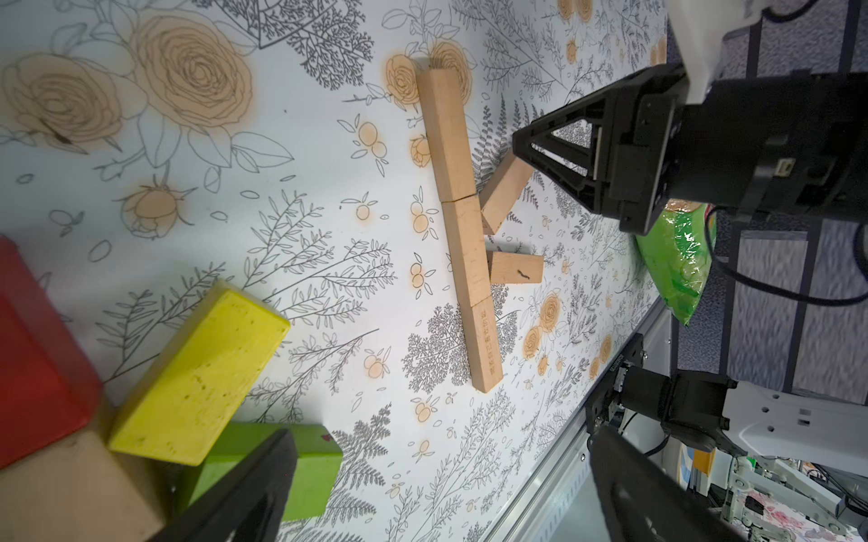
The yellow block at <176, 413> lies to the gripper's left.
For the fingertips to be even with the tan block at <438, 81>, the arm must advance fifteen centimetres.
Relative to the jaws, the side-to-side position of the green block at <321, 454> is six centimetres left.
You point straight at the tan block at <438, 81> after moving zero centimetres right and ten centimetres up.
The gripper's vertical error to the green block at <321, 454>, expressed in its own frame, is five centimetres down.
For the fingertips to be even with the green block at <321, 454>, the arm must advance three centimetres.
